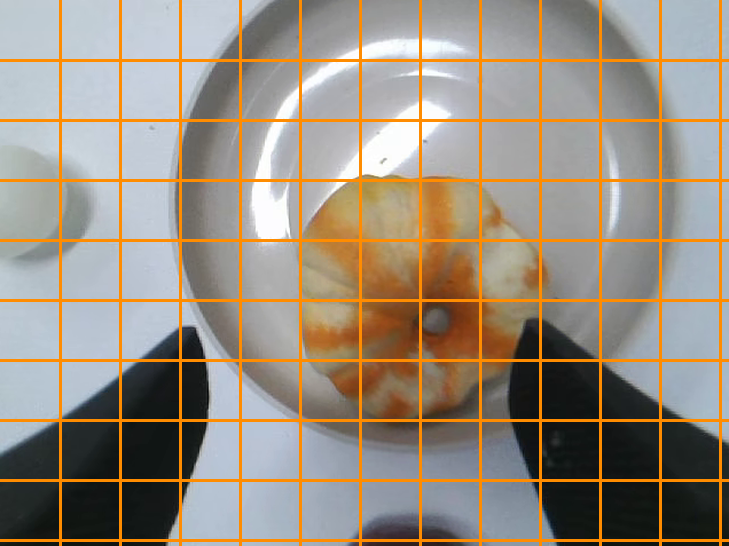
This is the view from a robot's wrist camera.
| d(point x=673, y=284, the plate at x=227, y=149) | 219 mm |
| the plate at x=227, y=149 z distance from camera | 280 mm |
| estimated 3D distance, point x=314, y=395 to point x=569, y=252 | 134 mm |
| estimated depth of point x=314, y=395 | 263 mm |
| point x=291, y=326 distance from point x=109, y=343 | 106 mm |
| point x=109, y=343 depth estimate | 305 mm |
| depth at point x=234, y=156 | 280 mm |
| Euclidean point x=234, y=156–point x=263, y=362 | 103 mm |
